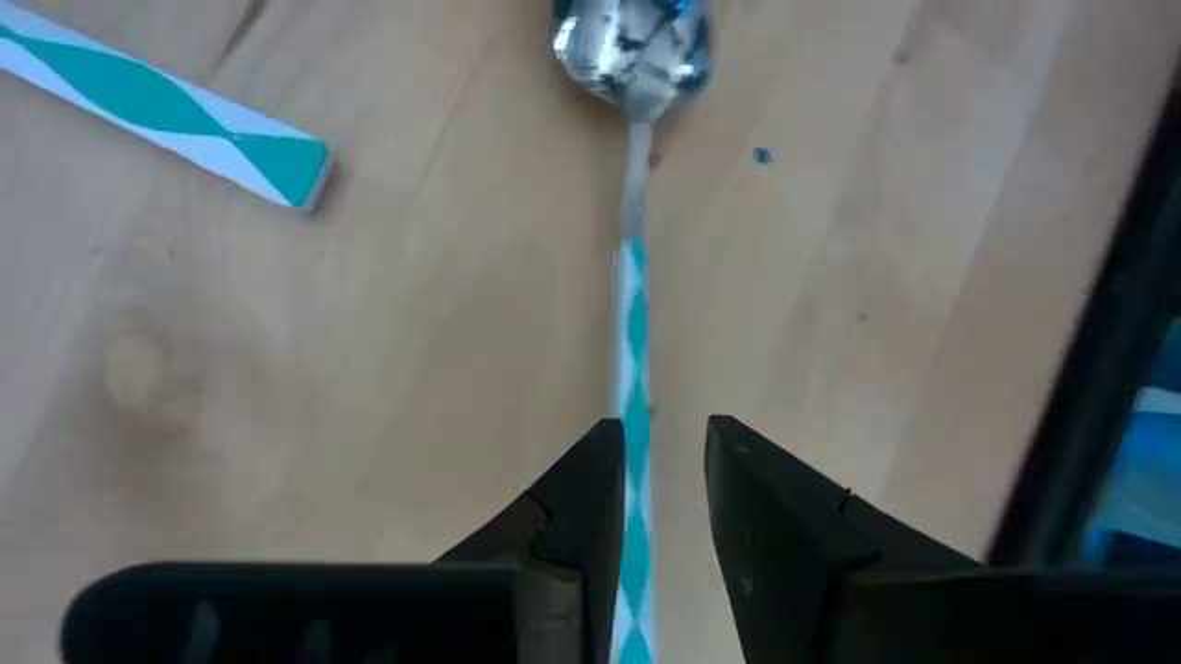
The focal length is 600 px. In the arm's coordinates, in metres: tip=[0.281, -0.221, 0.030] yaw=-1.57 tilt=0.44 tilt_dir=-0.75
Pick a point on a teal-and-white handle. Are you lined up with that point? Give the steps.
Teal-and-white handle: pixel (240, 144)
Going straight down, the gripper lands at: (590, 412)
Error right in the image ≈ -0.073 m
Error up in the image ≈ 0.056 m
Image right, in the arm's axes = (cos(yaw), sin(yaw)) = (cos(-1.57), sin(-1.57)) = (0.001, -1.000)
Image up, in the arm's axes = (-sin(yaw), cos(yaw)) = (1.000, 0.001)
Move = error right * image right + error up * image up = -0.073 * (0.001, -1.000) + 0.056 * (1.000, 0.001) = (0.056, 0.073) m
Goal = tip + move = (0.281, -0.221) + (0.056, 0.073) = (0.337, -0.148) m
Length of the move = sqrt(0.056^2 + 0.073^2) = 0.092 m
Lined up (within 0.02 m)? 0.092 >= 0.02, so no
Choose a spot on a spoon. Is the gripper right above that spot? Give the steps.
Spoon: pixel (630, 43)
Going straight down, the gripper lands at: (590, 412)
Error right in the image ≈ 0.007 m
Error up in the image ≈ 0.086 m
Image right, in the arm's axes = (cos(yaw), sin(yaw)) = (cos(-1.57), sin(-1.57)) = (0.001, -1.000)
Image up, in the arm's axes = (-sin(yaw), cos(yaw)) = (1.000, 0.001)
Move = error right * image right + error up * image up = 0.007 * (0.001, -1.000) + 0.086 * (1.000, 0.001) = (0.086, -0.007) m
Goal = tip + move = (0.281, -0.221) + (0.086, -0.007) = (0.367, -0.228) m
Length of the move = sqrt(0.086^2 + (-0.007)^2) = 0.086 m
Lined up (within 0.02 m)? 0.086 >= 0.02, so no
